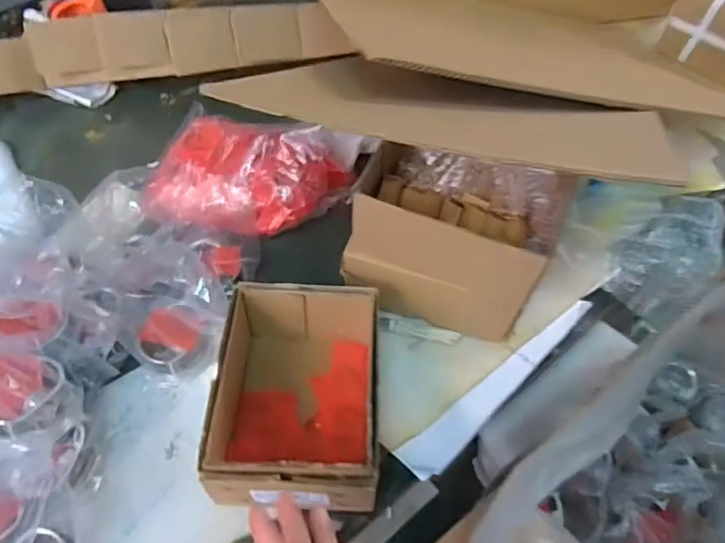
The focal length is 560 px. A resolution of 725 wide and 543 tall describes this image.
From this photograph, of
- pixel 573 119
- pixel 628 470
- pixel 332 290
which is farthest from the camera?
pixel 628 470

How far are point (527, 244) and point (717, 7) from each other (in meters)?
0.598

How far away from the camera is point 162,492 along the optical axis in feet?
1.854

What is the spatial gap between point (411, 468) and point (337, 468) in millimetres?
126

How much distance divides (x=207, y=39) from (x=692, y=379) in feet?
2.782

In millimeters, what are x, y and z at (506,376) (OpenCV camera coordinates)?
(158, 115, 619)

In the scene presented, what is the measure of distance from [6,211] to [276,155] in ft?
0.973

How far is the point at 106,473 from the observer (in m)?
0.564

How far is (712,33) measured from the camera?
857 mm

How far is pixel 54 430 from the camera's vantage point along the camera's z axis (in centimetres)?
53.3

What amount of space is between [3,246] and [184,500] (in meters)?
0.324

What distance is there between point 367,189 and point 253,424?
26.7cm

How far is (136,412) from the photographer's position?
0.605 meters

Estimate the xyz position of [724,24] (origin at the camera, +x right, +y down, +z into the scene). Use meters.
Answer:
(0.541, -0.369, 0.841)

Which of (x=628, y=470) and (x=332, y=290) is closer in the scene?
(x=332, y=290)

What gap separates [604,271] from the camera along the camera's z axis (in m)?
0.684

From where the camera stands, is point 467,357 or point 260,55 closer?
point 467,357

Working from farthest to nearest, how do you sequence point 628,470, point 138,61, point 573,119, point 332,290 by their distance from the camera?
1. point 138,61
2. point 628,470
3. point 332,290
4. point 573,119

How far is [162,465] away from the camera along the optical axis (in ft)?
1.888

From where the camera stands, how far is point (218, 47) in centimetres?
81.0

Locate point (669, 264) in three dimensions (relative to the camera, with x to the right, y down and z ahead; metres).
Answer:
(0.387, -0.009, 0.709)

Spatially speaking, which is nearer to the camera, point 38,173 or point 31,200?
point 31,200

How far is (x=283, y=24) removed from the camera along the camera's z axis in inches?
31.89
